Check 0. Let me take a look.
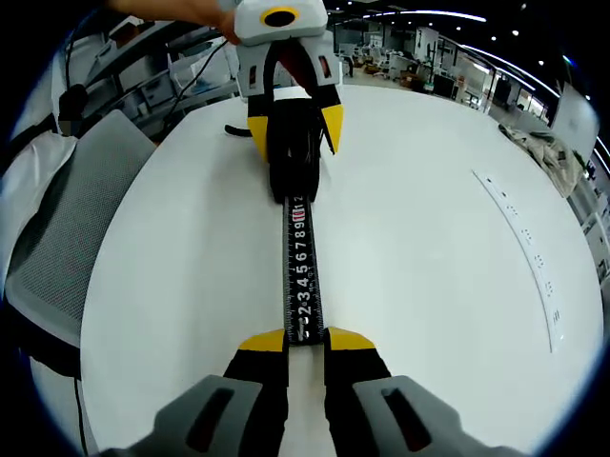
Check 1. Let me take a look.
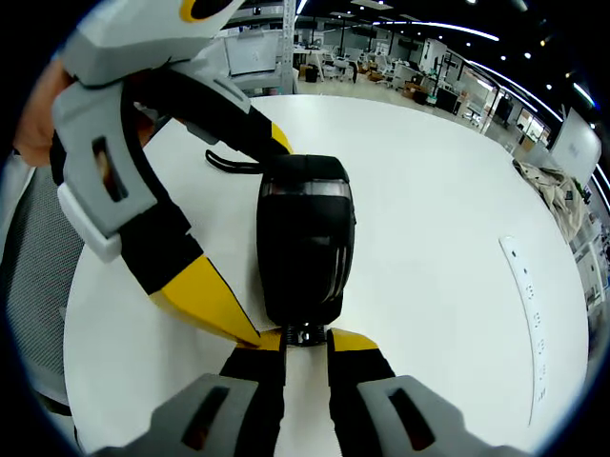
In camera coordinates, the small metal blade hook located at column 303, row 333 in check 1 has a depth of 10.4 cm.
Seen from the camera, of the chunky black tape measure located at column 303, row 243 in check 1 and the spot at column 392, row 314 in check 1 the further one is the spot at column 392, row 314 in check 1.
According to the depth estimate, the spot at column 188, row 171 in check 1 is 22.2 cm from the camera.
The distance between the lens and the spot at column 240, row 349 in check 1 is 7.8 cm.
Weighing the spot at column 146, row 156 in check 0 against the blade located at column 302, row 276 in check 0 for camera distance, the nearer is the blade located at column 302, row 276 in check 0.
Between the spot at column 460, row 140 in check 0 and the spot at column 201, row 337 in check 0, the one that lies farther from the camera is the spot at column 460, row 140 in check 0.
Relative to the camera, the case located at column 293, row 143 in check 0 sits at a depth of 14.6 cm.
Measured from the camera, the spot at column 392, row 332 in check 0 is 12.1 cm away.
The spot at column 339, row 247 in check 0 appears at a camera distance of 16.3 cm.
